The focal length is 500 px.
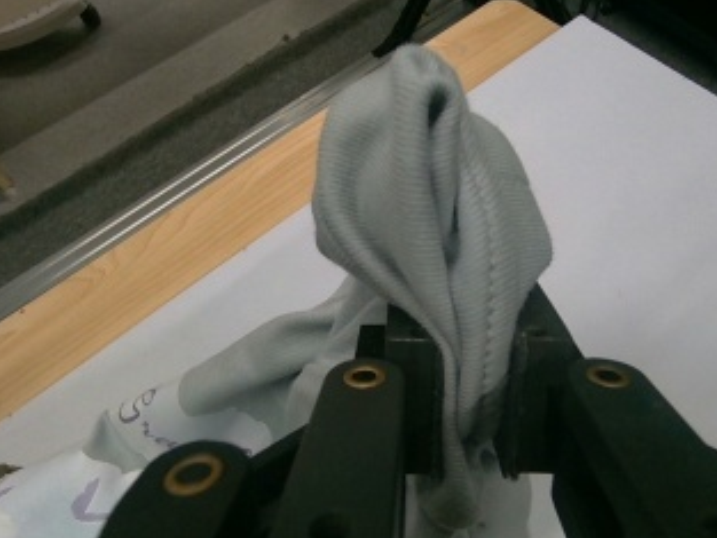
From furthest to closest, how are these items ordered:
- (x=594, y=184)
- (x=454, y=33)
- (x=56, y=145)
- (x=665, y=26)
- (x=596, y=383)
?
(x=56, y=145) > (x=665, y=26) > (x=454, y=33) > (x=594, y=184) > (x=596, y=383)

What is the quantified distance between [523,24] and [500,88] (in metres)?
0.12

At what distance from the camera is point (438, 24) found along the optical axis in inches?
56.69

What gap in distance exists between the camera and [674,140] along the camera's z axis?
15.51 inches

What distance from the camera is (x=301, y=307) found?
0.38 m

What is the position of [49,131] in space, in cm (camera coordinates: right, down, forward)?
(-81.9, -36.7, 138.7)

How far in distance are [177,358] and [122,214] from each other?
0.99 metres

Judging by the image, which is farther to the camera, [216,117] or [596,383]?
[216,117]

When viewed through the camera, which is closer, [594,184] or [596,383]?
[596,383]

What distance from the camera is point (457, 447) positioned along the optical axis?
85 mm

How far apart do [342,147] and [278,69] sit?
146.4 cm

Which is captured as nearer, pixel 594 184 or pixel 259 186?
pixel 594 184

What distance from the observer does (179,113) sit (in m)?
1.37

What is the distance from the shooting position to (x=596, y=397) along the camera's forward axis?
6.4 centimetres

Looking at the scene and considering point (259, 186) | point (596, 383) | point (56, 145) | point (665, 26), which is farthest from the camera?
point (56, 145)

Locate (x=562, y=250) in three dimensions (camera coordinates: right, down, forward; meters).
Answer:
(0.155, -0.014, 0.363)

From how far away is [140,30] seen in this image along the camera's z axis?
153.5 cm

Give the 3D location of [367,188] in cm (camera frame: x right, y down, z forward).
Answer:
(0.2, -1.4, 8.9)

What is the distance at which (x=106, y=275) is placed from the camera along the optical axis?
17.34 inches

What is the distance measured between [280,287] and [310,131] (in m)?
0.18

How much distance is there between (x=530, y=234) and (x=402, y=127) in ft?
0.10

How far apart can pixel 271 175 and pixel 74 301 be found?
196 millimetres

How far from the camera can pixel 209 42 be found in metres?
1.47
